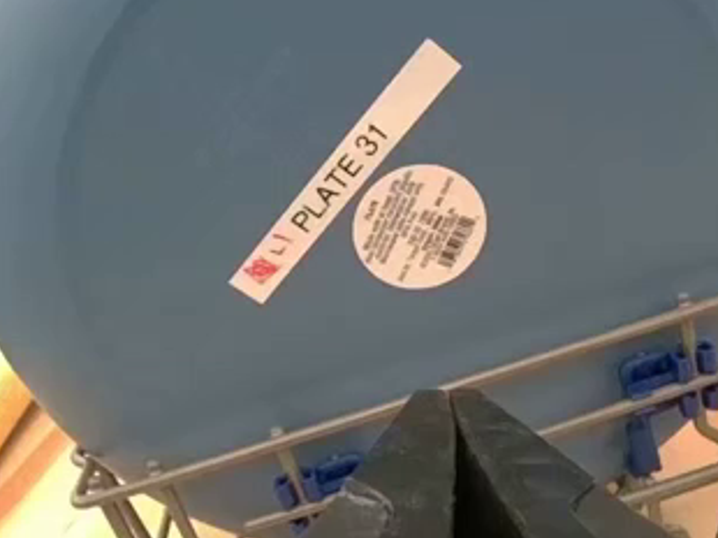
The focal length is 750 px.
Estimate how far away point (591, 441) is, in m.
0.244
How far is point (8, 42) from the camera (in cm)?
18.3
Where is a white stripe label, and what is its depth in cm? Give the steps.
Pixel: (431, 68)
Opposite edges: (244, 293), (444, 52)
Size in pixels = √((444 − 244)² + (293 − 52)²) = 313 px
Real size ≈ 8.5 cm
Distance = focal length × real size ÷ size in pixels = 750 × 8.5 ÷ 313 = 20.4 cm
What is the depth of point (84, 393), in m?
0.229
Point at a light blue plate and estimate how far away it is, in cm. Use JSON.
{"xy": [204, 10], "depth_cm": 18.3}
